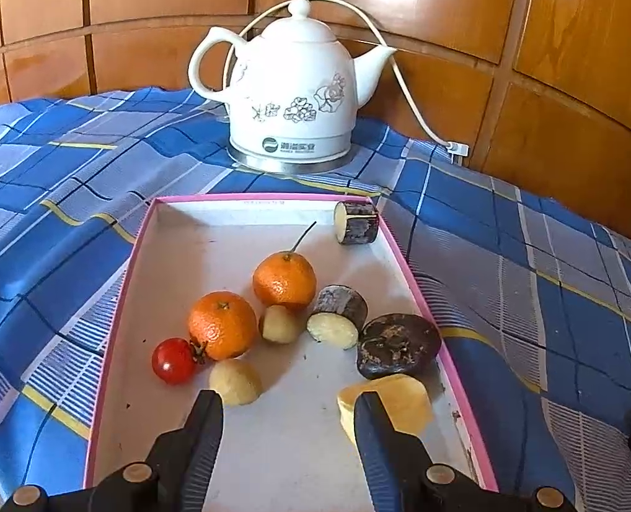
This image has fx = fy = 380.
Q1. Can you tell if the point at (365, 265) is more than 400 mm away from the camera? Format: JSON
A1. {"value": false}

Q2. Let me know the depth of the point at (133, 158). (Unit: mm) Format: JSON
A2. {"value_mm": 393}

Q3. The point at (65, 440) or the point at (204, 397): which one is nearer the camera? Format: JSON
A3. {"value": "point at (204, 397)"}

